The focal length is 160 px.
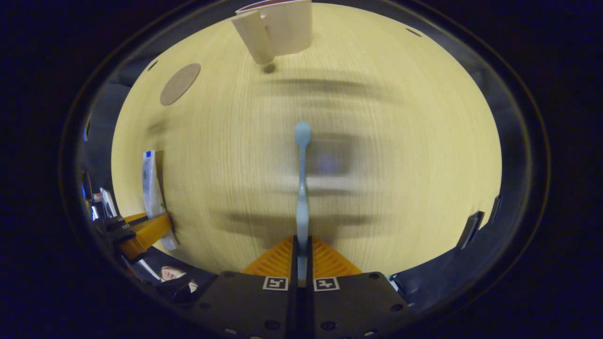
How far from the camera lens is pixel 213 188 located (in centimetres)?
14.3

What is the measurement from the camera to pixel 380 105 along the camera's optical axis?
130 mm

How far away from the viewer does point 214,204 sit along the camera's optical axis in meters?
0.144

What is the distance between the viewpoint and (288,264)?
0.087 metres

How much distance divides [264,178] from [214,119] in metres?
0.098

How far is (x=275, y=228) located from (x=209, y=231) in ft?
0.290

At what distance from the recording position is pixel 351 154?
135mm

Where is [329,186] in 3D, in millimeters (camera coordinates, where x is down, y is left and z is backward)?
(14, -25, -137)

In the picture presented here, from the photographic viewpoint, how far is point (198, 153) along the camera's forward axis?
0.141 m

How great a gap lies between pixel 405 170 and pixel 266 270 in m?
0.162

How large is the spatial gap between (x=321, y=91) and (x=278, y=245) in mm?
172

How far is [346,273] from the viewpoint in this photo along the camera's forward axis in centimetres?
7.1

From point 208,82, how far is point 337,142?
0.626 feet

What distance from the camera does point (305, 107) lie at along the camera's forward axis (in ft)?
0.439

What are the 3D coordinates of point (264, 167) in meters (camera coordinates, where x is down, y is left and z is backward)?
(-0.006, 0.035, -0.139)

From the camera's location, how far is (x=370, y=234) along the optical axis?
0.138 meters

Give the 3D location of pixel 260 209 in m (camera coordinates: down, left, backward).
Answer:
(0.040, 0.041, -0.141)
